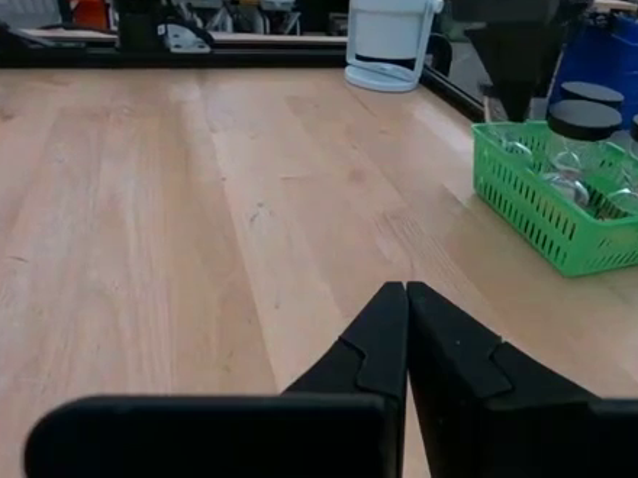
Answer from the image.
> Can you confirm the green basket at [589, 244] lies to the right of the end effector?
Yes
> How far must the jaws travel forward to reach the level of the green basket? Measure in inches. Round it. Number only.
7
